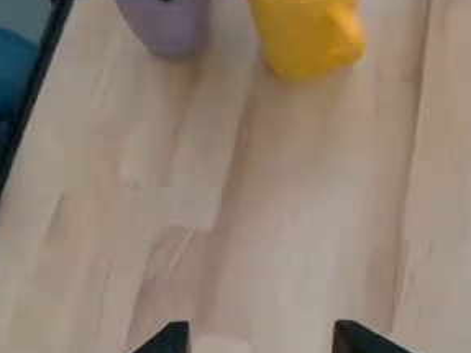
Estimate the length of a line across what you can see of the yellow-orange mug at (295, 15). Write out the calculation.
Real size ≈ 7.5 cm
Edges: (253, 15), (358, 15)
Apparent size = 358 - 253 = 105 px
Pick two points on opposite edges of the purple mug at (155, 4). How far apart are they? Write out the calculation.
Real size ≈ 7.6 cm
Edges: (117, 4), (210, 4)
Apparent size = 210 - 117 = 93 px
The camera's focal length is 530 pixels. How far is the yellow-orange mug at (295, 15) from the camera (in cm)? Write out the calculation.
Distance = focal length × real size / apparent size = 530 × 7.5 / 105 = 37.9 cm
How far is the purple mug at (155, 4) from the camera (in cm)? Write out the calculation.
Distance = focal length × real size / apparent size = 530 × 7.6 / 93 = 43.3 cm
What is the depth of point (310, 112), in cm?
43.1
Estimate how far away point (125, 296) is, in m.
0.409
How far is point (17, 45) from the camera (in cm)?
71.0
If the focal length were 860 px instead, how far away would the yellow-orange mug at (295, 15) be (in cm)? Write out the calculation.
Distance = focal length × real size / apparent size = 860 × 7.5 / 105 = 61.4 cm
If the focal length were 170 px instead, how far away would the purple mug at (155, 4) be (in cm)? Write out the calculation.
Distance = focal length × real size / apparent size = 170 × 7.6 / 93 = 13.9 cm
